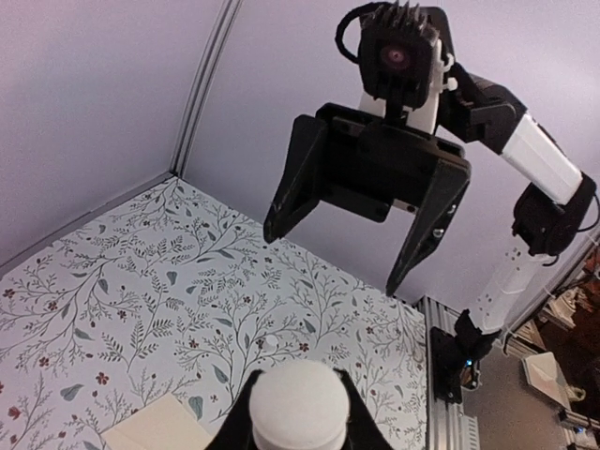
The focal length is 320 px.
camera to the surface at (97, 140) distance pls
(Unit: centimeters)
about 48 cm
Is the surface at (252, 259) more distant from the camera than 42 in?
no
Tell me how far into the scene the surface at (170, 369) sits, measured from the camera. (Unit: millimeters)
about 369 mm
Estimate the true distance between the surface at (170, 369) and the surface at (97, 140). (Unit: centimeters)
about 40 cm
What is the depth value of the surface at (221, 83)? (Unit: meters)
about 0.69 m
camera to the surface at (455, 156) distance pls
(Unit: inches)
about 7 in
